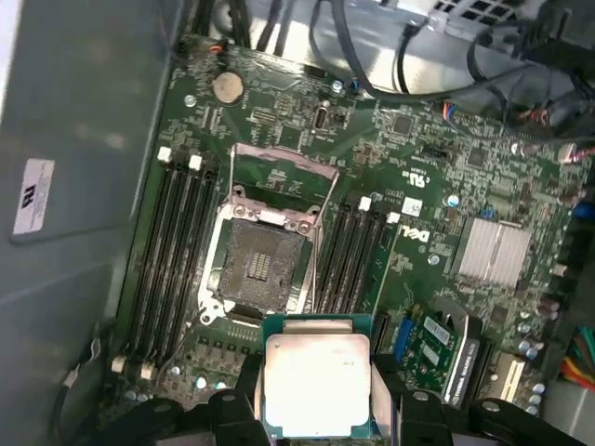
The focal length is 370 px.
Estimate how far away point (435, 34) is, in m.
0.265
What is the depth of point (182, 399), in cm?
27.3
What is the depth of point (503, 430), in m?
0.097
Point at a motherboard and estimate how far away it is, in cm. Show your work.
Pixel: (300, 194)
Endpoints: (138, 225), (559, 313)
Span in pixels = sqrt((559 - 138)^2 + (313 - 225)^2) = 430 px
Actual span ≈ 31.9 cm
Distance = focal length * actual span / span in pixels = 370 * 31.9 / 430 = 27.4 cm
